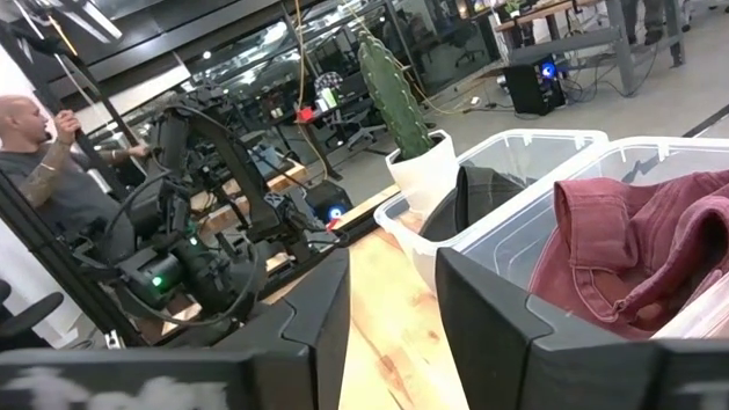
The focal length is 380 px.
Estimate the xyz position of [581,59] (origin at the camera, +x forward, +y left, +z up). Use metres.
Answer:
(3.500, -2.030, 1.363)

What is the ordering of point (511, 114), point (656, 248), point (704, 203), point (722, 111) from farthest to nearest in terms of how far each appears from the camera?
point (511, 114) > point (722, 111) > point (656, 248) > point (704, 203)

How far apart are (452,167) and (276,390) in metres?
0.70

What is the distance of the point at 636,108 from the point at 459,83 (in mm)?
2523

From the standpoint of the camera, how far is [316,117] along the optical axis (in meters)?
4.65

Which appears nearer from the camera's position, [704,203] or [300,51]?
[704,203]

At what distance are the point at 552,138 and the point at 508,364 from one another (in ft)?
1.59

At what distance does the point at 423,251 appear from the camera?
0.39 m

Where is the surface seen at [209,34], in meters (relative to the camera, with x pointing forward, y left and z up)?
(4.399, 1.826, 2.009)

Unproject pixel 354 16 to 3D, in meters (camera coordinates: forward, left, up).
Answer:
(4.638, 0.130, 2.327)

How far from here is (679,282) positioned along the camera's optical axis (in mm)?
250

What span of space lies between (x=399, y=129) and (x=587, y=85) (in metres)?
3.52

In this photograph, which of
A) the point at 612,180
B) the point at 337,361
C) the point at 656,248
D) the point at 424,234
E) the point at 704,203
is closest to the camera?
the point at 337,361

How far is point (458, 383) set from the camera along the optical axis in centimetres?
40.4

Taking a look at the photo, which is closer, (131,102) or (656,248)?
(656,248)

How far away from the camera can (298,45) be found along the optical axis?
459.3 cm

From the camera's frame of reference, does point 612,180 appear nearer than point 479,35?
Yes

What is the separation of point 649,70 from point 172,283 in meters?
4.00

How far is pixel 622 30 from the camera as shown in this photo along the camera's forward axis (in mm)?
2914

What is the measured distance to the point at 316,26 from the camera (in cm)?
458.0

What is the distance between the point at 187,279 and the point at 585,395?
22.00 inches

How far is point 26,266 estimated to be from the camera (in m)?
3.05

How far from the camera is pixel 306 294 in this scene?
0.07 m
